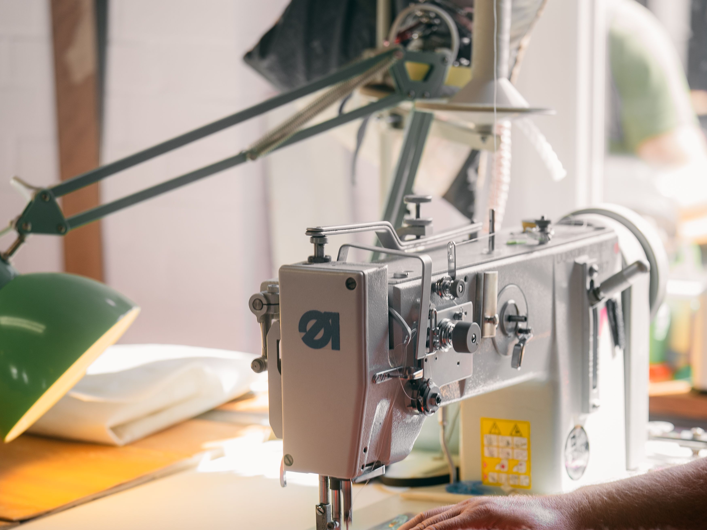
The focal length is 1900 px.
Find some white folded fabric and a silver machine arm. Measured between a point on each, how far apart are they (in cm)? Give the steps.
White folded fabric: at (146, 392), depth ~ 249.7 cm
Silver machine arm: at (452, 339), depth ~ 187.8 cm
Difference across the image ~ 38.4 cm
Depth difference = 249.7 - 187.8 = 61.9 cm
Straight-line distance = sqrt(difference across the image**2 + depth difference**2) = sqrt(38.4**2 + 61.9**2) = 72.8 cm
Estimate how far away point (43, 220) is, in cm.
212.7
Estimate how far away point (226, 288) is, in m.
3.330
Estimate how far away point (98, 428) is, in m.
2.429
